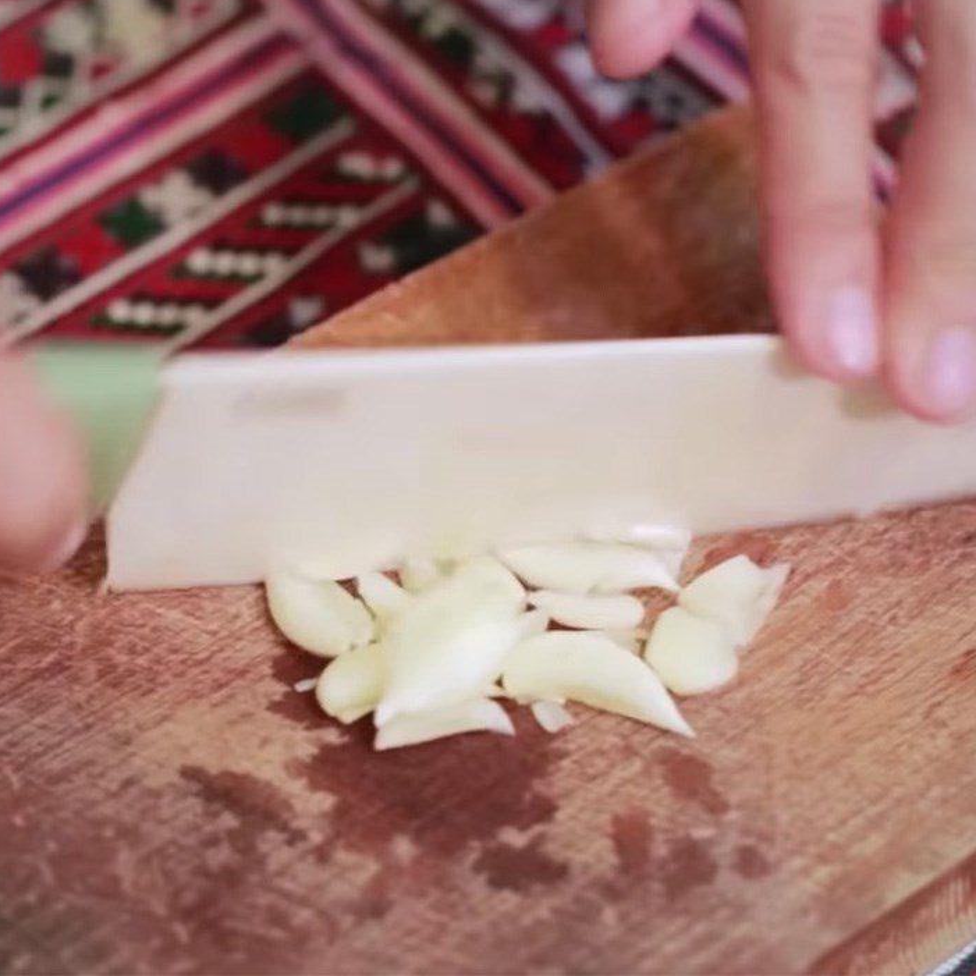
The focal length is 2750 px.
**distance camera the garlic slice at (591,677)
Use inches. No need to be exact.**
15

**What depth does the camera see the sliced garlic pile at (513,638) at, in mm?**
392

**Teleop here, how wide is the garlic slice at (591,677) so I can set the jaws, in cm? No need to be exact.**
1

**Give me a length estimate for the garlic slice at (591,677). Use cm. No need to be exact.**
3

